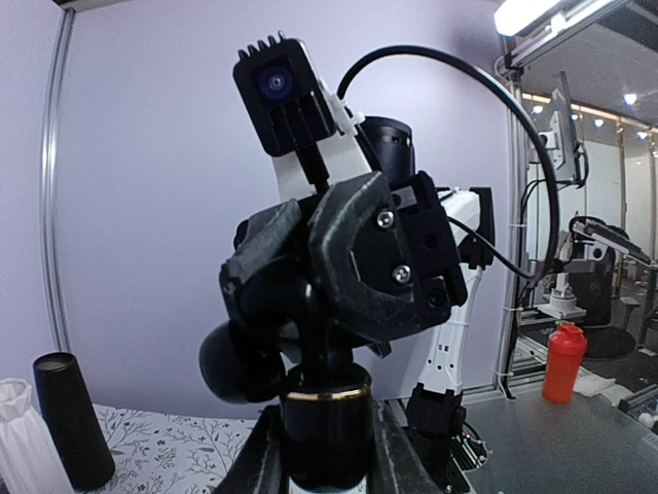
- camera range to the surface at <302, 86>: 142 millimeters.
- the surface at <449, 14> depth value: 628 millimeters.
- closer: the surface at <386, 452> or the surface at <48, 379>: The surface at <386, 452>.
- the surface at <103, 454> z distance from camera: 397 millimeters.
